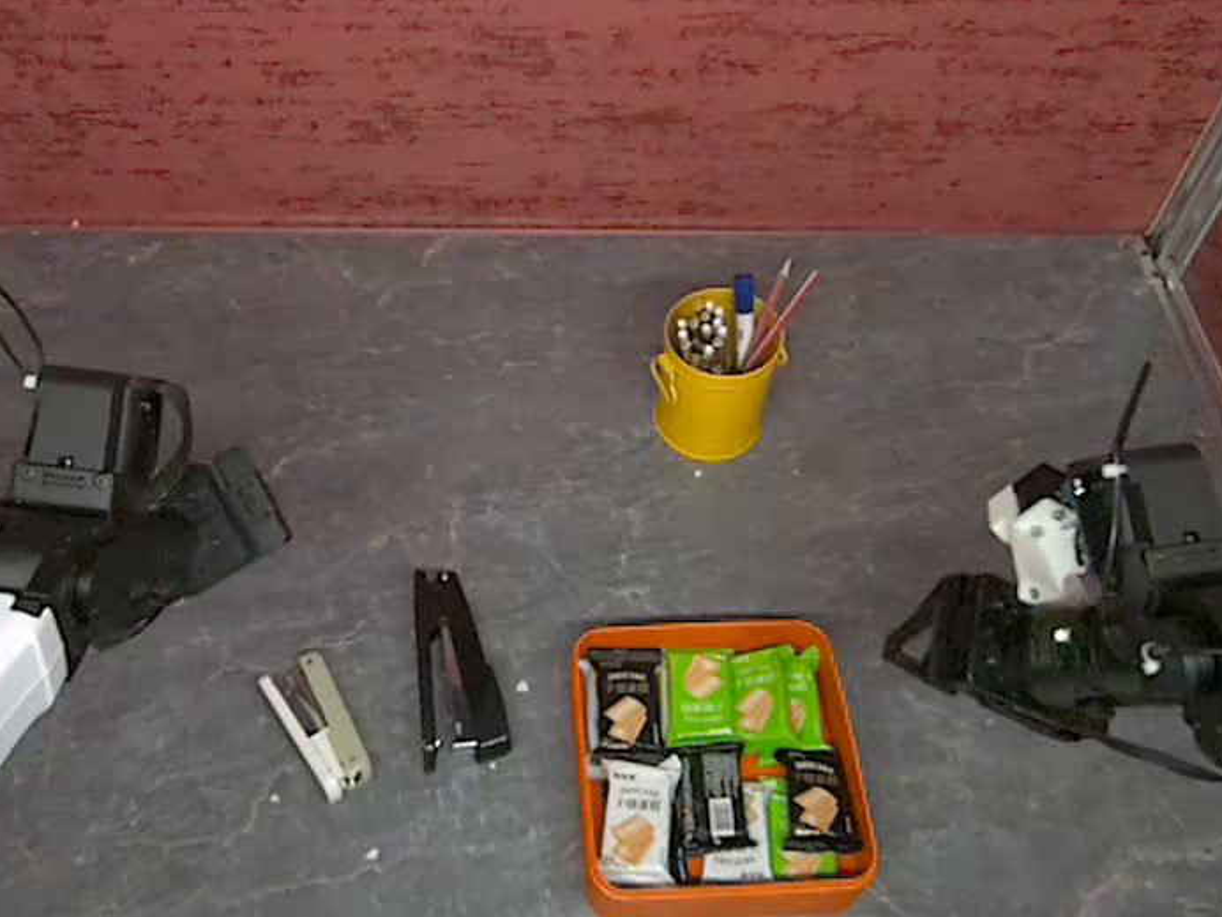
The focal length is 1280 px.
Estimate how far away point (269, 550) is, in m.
0.756
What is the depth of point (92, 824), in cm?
87.9
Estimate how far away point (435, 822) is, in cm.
88.1
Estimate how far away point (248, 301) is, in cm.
118.5
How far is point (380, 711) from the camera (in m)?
0.934
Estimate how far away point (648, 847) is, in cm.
84.0
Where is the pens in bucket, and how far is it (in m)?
(740, 331), 1.040 m
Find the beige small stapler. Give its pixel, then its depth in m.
(327, 741), 0.889 m
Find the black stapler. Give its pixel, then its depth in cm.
(461, 711), 90.8 cm
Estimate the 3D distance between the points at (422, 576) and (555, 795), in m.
0.187
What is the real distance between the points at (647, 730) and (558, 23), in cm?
58.0
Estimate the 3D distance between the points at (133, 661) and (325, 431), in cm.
24.7
